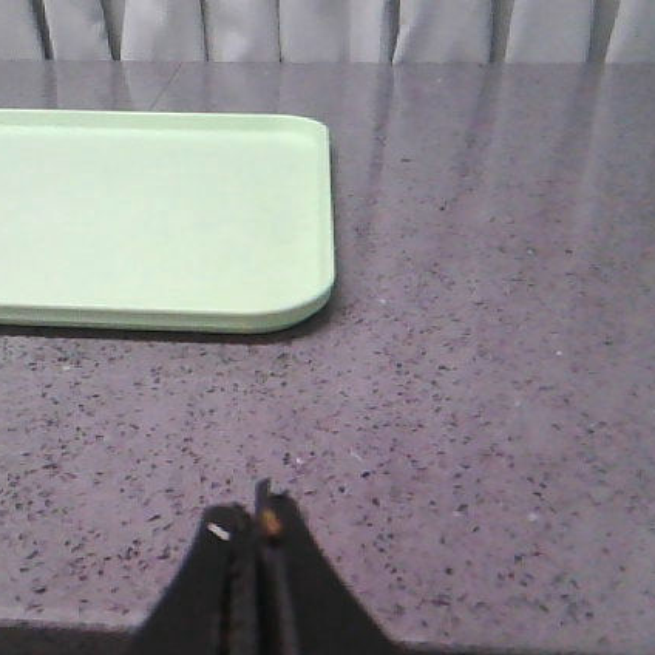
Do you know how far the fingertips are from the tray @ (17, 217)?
30.6 centimeters

